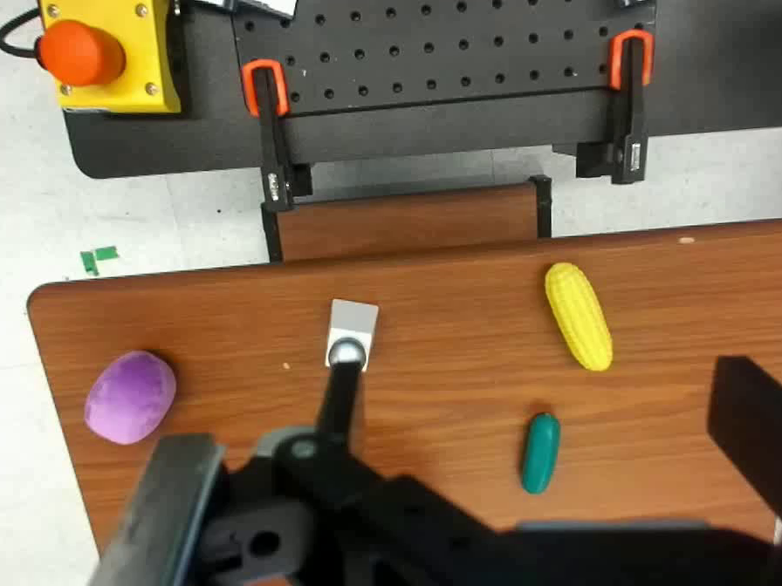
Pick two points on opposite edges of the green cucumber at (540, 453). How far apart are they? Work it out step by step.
Physical size: about 7.1 cm
Edge pixels: (534, 494), (548, 412)
Size in pixels = sqrt((548 - 534)^2 + (494 - 412)^2) = 83 px
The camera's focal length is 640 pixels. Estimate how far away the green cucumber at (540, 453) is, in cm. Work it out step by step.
Distance from the camera = focal length * physical size / size in pixels = 640 * 7.1 / 83 = 54.7 cm
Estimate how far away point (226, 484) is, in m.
0.110
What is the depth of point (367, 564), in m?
0.097
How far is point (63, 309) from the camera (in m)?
0.488
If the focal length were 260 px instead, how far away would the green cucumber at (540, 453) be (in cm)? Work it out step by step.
Distance from the camera = focal length * physical size / size in pixels = 260 * 7.1 / 83 = 22.2 cm
